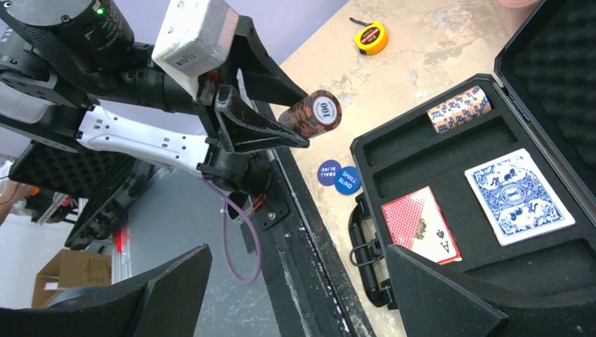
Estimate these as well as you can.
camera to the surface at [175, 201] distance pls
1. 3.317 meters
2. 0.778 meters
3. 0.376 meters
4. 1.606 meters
2. 0.778 meters
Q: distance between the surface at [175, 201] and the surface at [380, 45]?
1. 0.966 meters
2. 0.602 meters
2. 0.602 meters
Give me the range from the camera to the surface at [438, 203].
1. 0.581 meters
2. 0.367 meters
2. 0.367 meters
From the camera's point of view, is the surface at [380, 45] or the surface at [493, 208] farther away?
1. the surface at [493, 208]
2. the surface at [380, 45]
2. the surface at [380, 45]
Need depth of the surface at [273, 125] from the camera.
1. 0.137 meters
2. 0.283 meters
2. 0.283 meters
